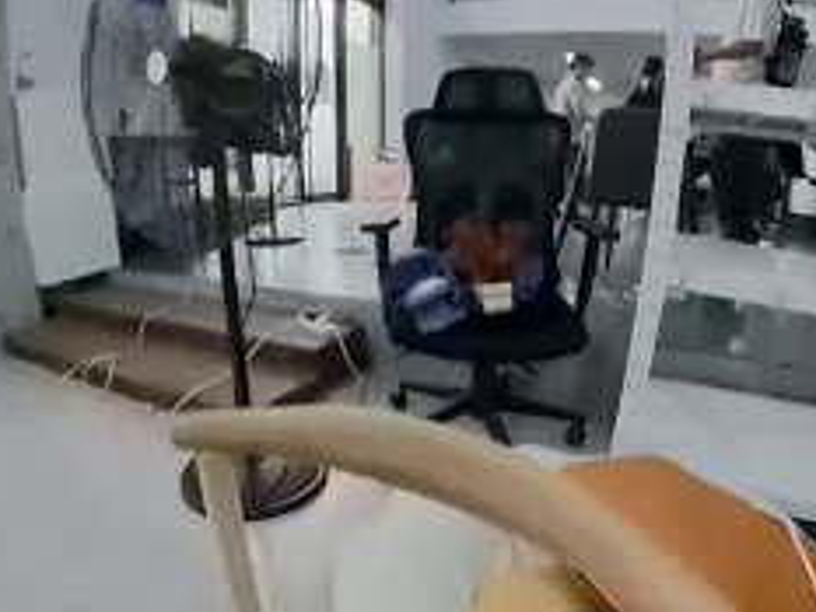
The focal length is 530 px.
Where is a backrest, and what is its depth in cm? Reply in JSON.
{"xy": [495, 166], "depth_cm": 169.8}
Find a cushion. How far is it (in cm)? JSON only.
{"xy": [723, 536], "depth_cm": 73.2}
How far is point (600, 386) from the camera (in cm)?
185.7
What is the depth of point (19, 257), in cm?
264.4
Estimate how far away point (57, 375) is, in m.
2.325
